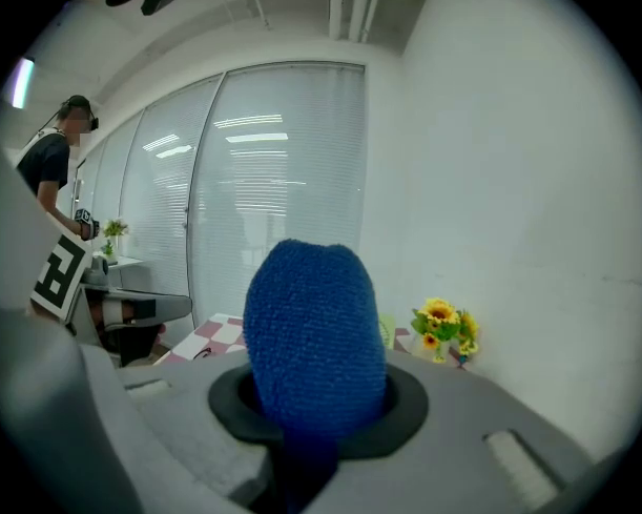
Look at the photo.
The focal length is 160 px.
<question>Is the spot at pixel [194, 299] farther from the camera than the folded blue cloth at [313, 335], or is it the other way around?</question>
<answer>spot at pixel [194, 299]</answer>
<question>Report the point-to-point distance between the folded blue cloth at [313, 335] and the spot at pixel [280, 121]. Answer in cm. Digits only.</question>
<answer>115</answer>
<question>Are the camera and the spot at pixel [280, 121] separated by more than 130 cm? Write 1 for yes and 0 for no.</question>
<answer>0</answer>
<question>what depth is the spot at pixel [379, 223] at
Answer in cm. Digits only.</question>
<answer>82</answer>
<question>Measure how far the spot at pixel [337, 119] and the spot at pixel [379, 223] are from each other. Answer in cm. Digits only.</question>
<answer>68</answer>
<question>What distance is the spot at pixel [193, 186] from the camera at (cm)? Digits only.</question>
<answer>83</answer>
